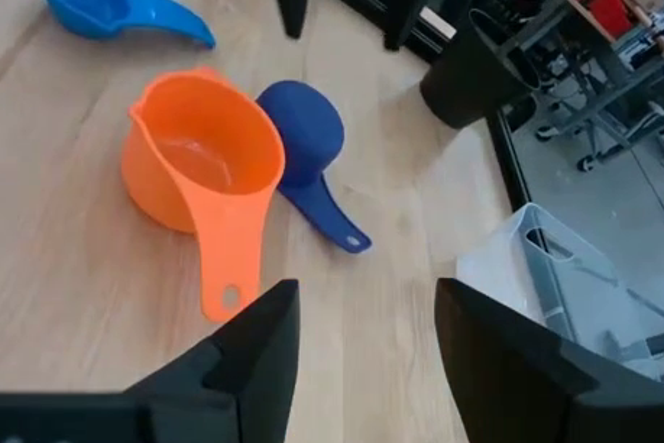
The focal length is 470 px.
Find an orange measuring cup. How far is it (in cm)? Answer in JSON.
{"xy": [204, 161], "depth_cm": 29.2}
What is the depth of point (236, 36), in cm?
39.2
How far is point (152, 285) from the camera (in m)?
0.238
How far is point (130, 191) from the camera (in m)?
0.250
